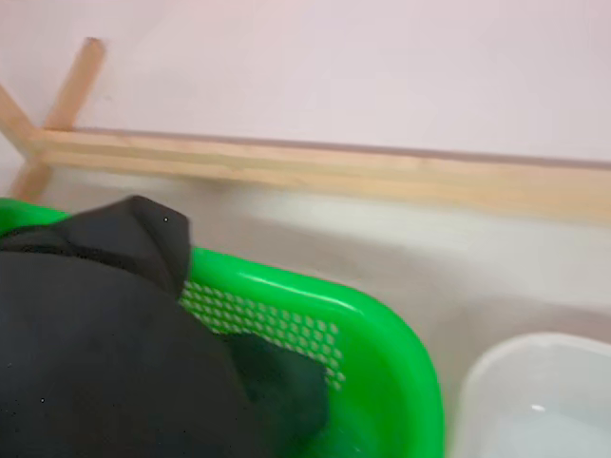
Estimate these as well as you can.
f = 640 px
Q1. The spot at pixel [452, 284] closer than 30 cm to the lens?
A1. Nope.

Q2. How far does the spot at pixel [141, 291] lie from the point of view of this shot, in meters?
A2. 0.32 m.

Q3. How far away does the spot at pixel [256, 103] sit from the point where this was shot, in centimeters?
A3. 57 cm.

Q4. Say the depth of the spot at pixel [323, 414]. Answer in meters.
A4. 0.40 m.

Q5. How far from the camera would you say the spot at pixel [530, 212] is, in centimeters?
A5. 47 cm.

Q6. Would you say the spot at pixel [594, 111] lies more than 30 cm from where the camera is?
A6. Yep.

